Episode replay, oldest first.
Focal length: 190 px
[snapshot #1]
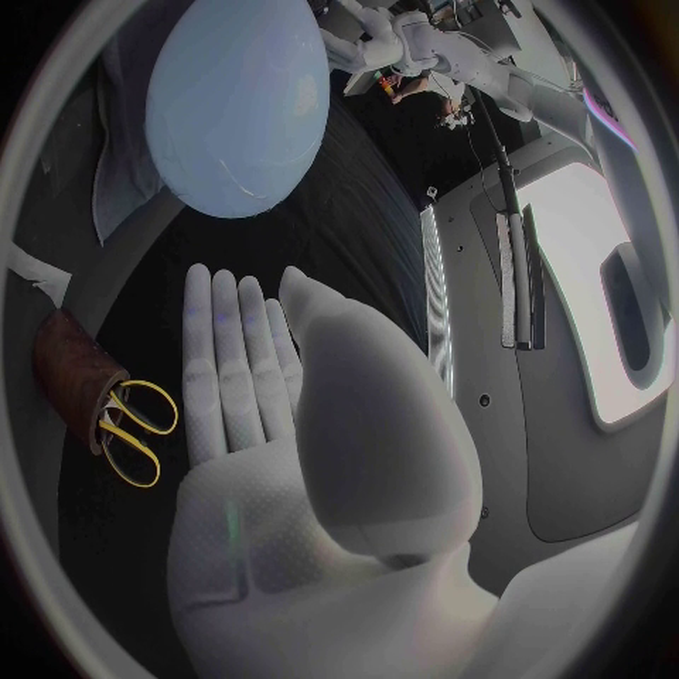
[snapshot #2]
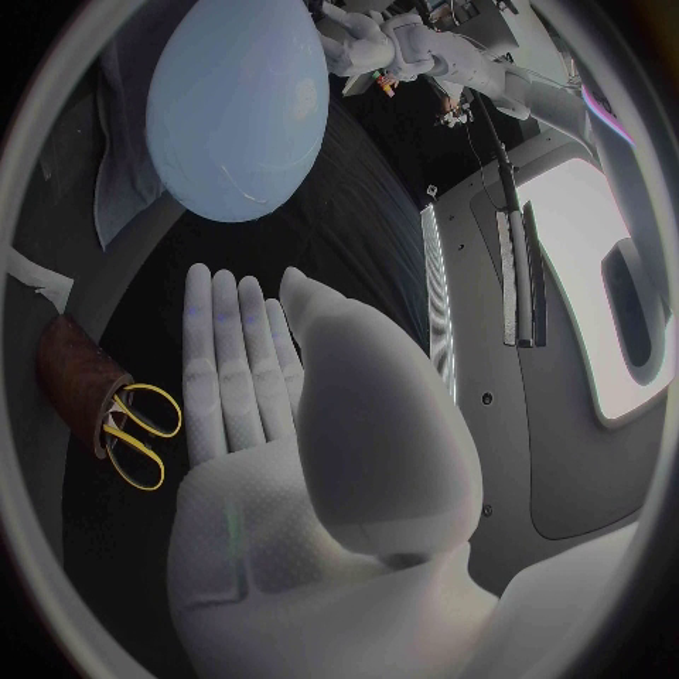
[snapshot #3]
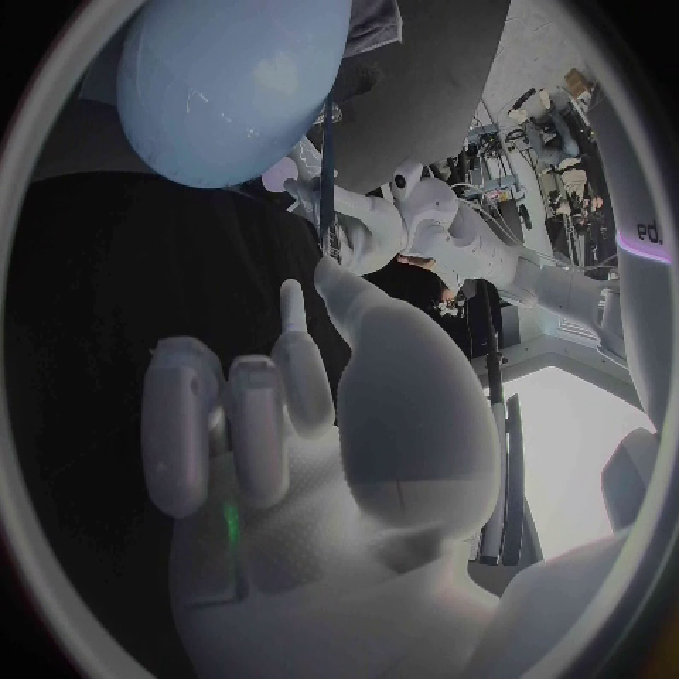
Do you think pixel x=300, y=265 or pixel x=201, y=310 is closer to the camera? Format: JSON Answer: {"estimate": "pixel x=201, y=310"}
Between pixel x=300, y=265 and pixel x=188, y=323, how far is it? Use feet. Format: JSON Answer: {"estimate_ft": 2.8}
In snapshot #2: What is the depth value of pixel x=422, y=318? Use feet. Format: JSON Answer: {"estimate_ft": 5.8}
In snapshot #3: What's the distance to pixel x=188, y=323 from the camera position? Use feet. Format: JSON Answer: {"estimate_ft": 1.7}
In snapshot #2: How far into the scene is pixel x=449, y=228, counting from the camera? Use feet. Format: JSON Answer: {"estimate_ft": 6.8}
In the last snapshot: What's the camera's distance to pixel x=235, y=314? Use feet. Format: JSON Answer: {"estimate_ft": 2.4}
